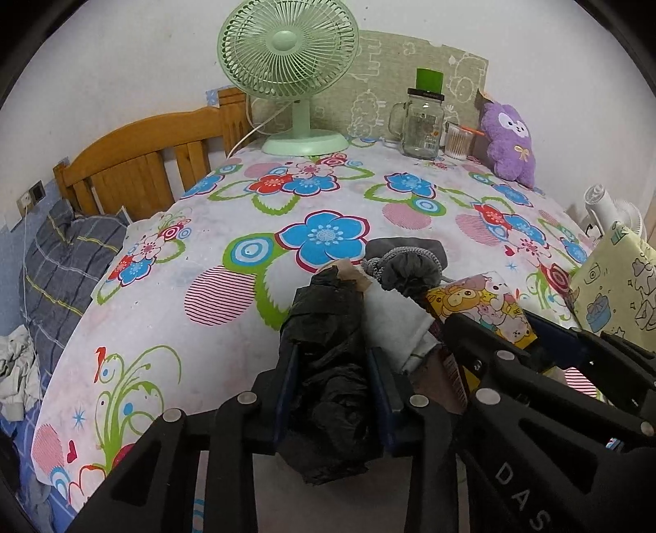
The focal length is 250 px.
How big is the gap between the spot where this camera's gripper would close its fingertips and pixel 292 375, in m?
0.040

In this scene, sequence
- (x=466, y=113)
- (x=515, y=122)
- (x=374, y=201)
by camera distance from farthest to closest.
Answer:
1. (x=466, y=113)
2. (x=515, y=122)
3. (x=374, y=201)

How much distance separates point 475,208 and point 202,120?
0.615 m

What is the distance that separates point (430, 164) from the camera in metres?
0.402

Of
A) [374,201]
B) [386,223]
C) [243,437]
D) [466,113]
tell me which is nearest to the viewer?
[243,437]

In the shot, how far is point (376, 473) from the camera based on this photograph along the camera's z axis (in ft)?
0.311

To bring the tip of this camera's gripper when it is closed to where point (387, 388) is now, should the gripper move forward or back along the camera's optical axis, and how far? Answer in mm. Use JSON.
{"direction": "back", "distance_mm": 49}

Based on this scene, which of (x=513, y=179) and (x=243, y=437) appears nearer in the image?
(x=243, y=437)

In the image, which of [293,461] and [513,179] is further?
[513,179]

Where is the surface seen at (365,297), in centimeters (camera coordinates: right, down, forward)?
(1.9, 0.6, 13.4)

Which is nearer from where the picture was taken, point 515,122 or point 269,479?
point 269,479

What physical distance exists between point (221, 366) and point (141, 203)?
0.809m

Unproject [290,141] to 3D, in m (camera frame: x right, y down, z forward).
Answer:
(-0.074, -0.268, 0.408)

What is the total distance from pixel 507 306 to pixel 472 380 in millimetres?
48

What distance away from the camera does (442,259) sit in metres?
0.158

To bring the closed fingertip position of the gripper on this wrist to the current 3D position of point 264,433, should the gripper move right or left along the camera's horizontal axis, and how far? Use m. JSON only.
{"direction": "left", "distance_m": 0.019}

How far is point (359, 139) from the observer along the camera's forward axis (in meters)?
0.506

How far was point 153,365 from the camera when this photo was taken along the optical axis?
12.8 cm

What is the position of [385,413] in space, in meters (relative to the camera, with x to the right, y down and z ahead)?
(0.017, 0.040, 0.071)

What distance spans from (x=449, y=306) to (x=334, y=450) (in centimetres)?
9.2

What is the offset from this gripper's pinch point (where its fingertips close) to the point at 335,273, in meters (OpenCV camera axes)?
(0.003, -0.042, 0.013)

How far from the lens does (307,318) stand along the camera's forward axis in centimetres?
12.5

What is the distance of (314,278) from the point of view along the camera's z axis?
0.468 feet

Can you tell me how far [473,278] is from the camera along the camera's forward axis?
0.133m

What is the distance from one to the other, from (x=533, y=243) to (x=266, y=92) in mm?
437

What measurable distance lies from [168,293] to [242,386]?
10.5 cm

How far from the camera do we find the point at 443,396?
115mm
